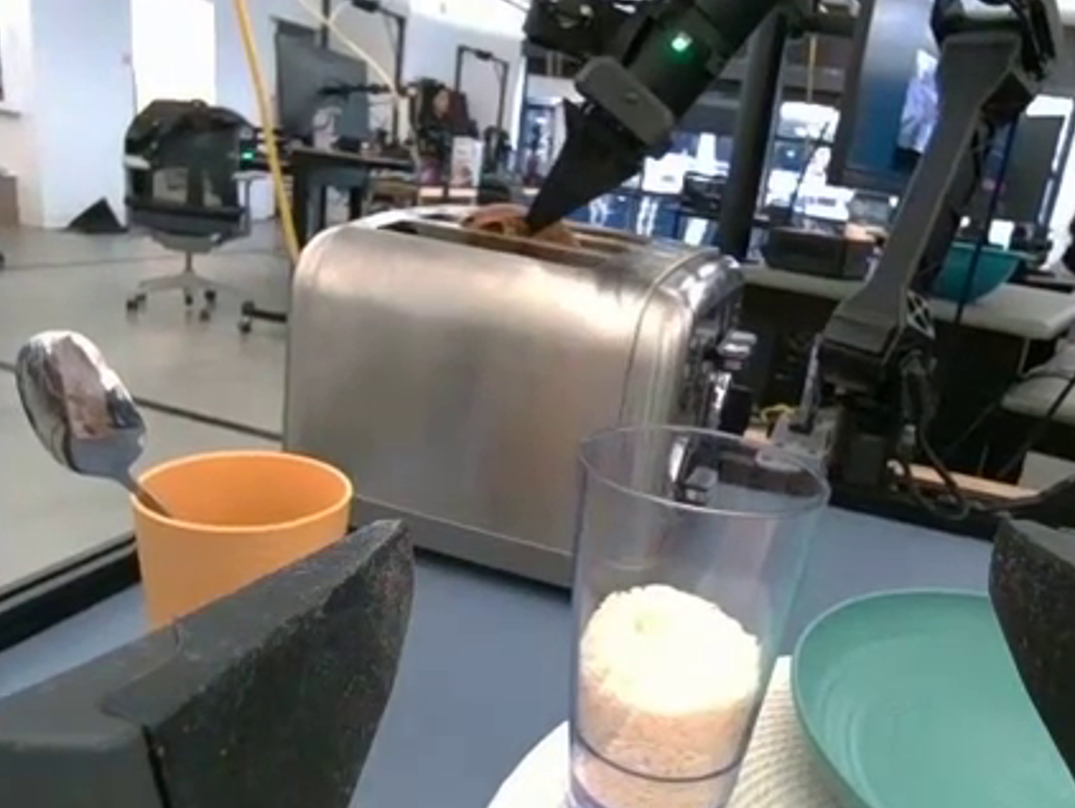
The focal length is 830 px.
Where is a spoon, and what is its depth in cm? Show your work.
Location: (75, 409)
Edge pixels: (30, 340), (147, 504)
Apparent size = sqrt((147 - 30)**2 + (504 - 340)**2) = 201 px
Real size ~ 6.9 cm
Depth = focal length * real size / apparent size = 830 * 6.9 / 201 = 28.5 cm
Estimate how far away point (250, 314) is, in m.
3.768
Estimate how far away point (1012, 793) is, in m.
0.371
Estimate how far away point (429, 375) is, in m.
0.466
